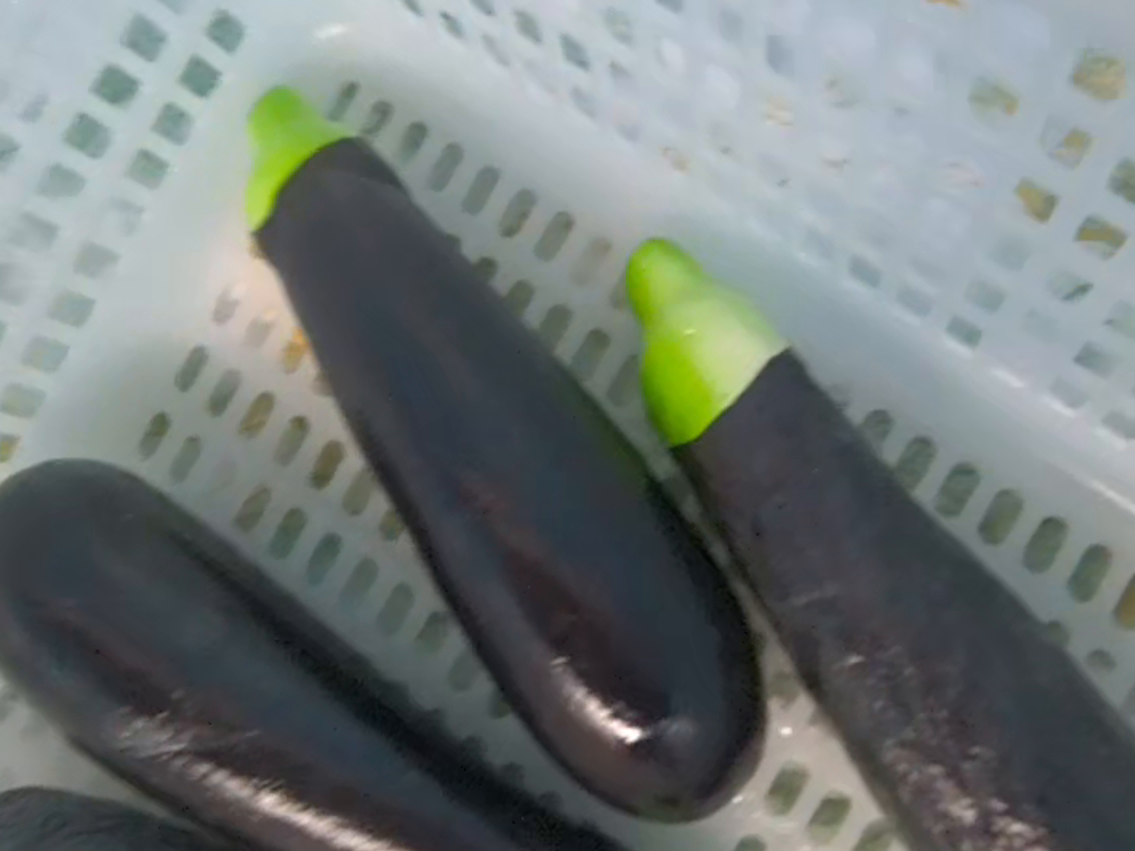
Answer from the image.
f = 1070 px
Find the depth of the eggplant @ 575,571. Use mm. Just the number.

179

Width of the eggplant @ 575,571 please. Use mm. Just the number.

39

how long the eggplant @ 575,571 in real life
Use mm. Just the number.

146

